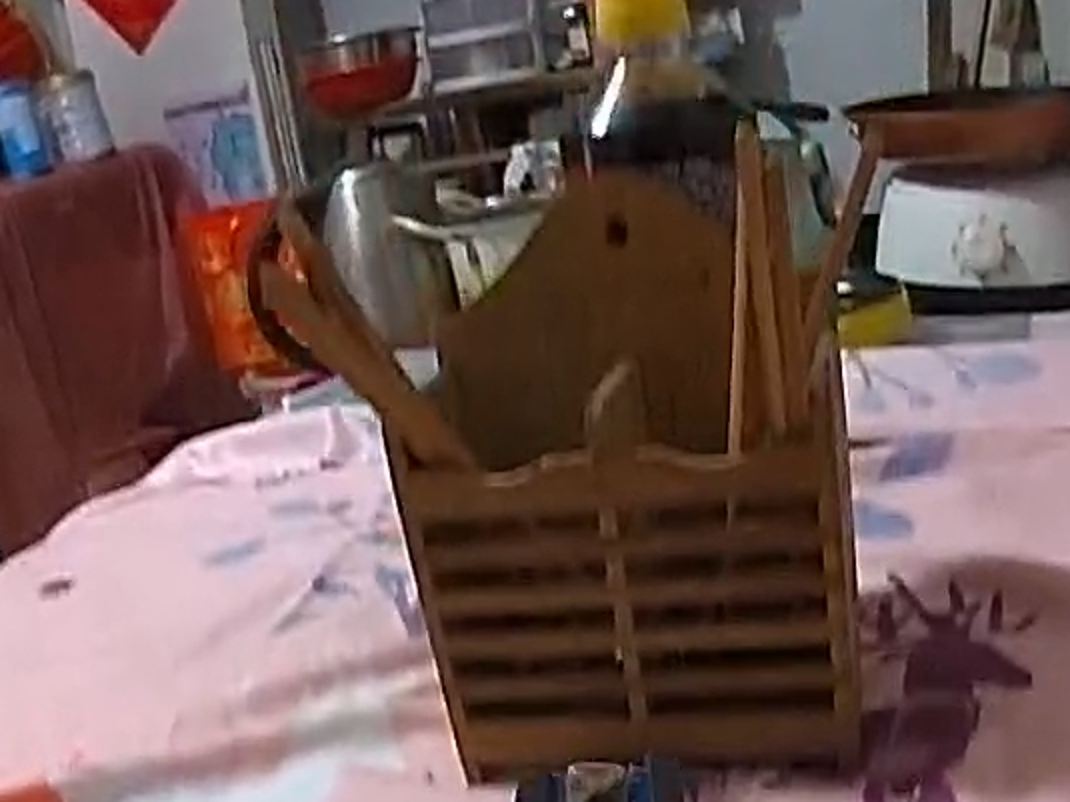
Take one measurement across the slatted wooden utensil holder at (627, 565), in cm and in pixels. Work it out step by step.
Physical size: about 14.6 cm
Edge pixels: (395, 486), (847, 461)
Size in pixels = sqrt((847 - 395)^2 + (486 - 461)^2) = 453 px
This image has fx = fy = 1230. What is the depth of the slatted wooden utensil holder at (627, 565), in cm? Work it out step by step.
Depth = focal length * physical size / size in pixels = 1230 * 14.6 / 453 = 39.6 cm
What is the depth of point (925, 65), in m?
2.45
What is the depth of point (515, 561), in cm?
40.4
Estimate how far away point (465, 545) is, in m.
0.41
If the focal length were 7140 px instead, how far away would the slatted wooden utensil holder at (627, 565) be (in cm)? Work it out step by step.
Depth = focal length * physical size / size in pixels = 7140 * 14.6 / 453 = 230.1 cm
